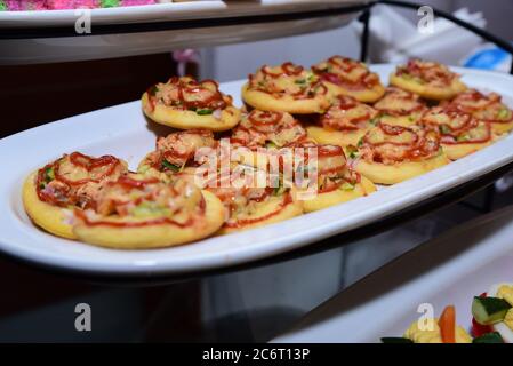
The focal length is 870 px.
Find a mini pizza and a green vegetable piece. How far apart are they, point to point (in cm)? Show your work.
Mini pizza: at (149, 214), depth ≈ 44.9 cm
Green vegetable piece: at (489, 309), depth ≈ 54.1 cm
Gap in the image plane ≈ 21.0 cm
Depth gap = 54.1 - 44.9 = 9.2 cm
Total distance = √(gap in the image plane² + depth gap²) = √(21.0² + 9.2²) = 22.9 cm
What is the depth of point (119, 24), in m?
0.558
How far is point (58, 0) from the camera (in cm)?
59.3
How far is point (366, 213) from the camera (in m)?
0.465
